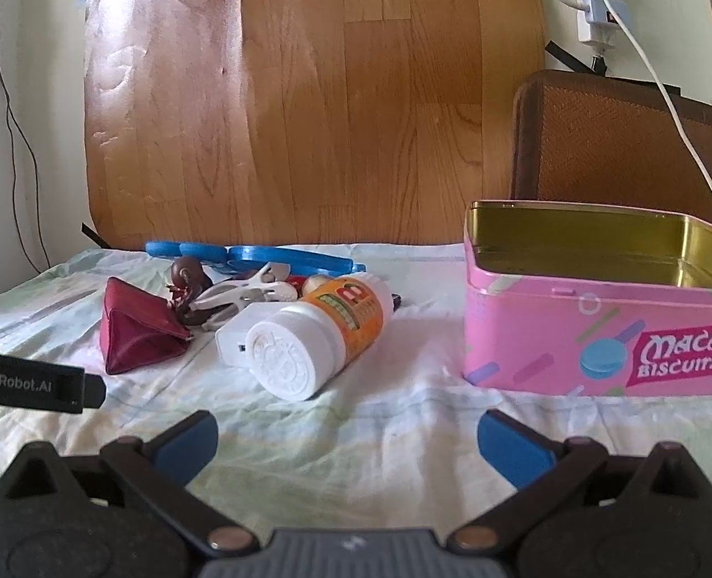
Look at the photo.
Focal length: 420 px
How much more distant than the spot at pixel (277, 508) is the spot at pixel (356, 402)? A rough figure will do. 69 mm
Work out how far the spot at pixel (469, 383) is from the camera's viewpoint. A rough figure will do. 231 mm
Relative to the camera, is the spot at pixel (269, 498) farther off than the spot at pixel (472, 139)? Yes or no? no
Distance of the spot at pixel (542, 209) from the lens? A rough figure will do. 463 mm
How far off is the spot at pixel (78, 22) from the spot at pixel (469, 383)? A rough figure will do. 886 mm
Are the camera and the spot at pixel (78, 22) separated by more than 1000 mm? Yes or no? no
